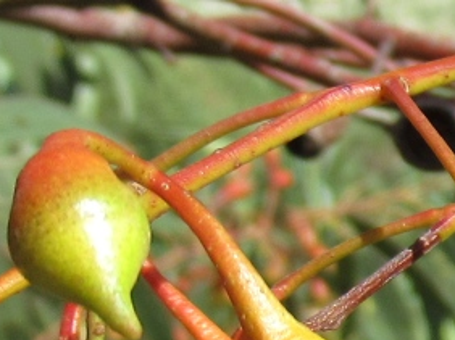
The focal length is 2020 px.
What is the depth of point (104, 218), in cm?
18.1
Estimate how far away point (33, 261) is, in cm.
18.1
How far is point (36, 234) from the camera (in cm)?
18.1
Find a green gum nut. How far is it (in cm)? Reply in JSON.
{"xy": [79, 229], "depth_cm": 17.9}
